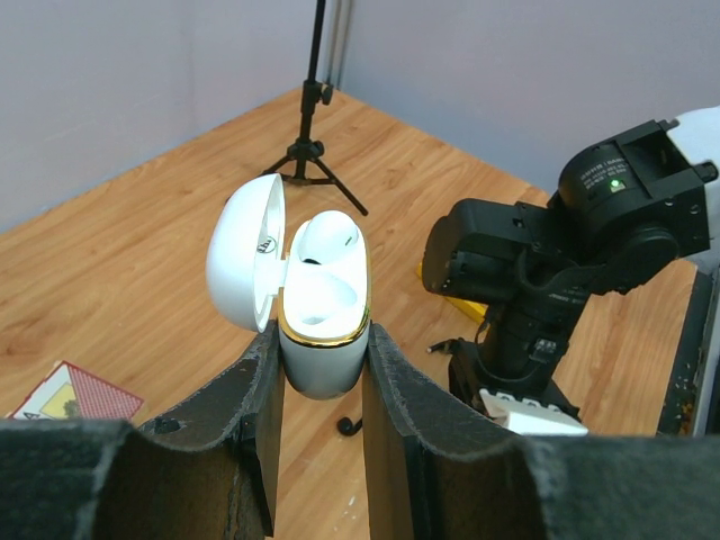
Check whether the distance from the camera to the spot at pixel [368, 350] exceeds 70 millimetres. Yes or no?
Yes
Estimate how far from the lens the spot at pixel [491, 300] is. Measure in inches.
13.7
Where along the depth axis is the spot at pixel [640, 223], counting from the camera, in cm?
28.8
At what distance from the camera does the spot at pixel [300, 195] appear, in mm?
679
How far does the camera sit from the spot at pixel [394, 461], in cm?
7.8
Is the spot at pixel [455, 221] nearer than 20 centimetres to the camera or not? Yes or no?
No
